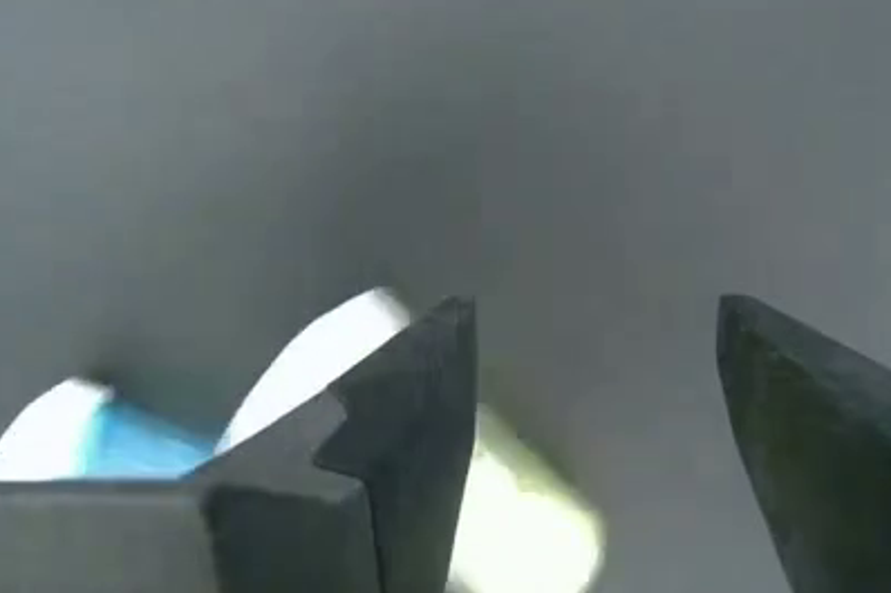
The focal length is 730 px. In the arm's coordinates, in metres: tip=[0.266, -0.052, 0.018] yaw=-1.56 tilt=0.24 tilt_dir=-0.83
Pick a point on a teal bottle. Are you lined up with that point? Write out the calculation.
Teal bottle: pixel (104, 433)
Where the gripper would land: (548, 276)
Gap right in the picture ≈ -0.080 m
Gap up in the picture ≈ -0.023 m
Picture right, in the arm's axes = (cos(yaw), sin(yaw)) = (cos(-1.56), sin(-1.56)) = (0.011, -1.000)
Picture up, in the arm's axes = (-sin(yaw), cos(yaw)) = (1.000, 0.011)
Move = gap right · picture right + gap up · picture up = -0.080 · (0.011, -1.000) + (-0.023) · (1.000, 0.011) = (-0.024, 0.080) m
New position = tip + move = (0.266, -0.052) + (-0.024, 0.080) = (0.242, 0.028) m
Length of the move = √((-0.024)² + 0.080²) = 0.084 m
Lined up (within 0.02 m)? 0.084 ≥ 0.02, so no
